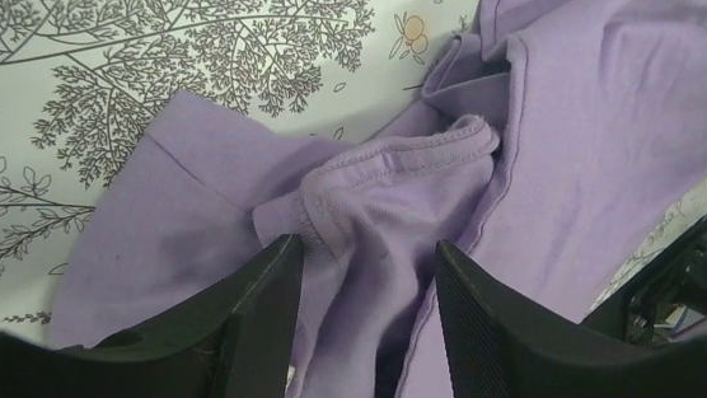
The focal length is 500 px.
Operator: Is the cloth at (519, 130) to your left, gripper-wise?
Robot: no
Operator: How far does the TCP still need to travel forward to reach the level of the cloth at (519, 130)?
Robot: approximately 4.9 centimetres
